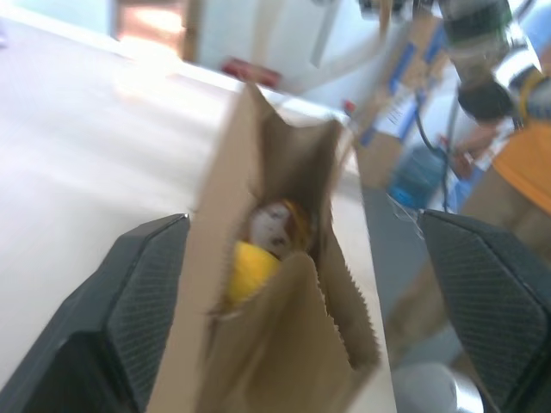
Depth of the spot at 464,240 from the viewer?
Around 8.0 centimeters.
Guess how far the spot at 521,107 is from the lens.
Around 36.1 centimeters.
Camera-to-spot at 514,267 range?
Around 6.4 centimeters.
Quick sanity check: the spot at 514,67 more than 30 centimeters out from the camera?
Yep.
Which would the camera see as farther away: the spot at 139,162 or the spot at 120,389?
The spot at 139,162.
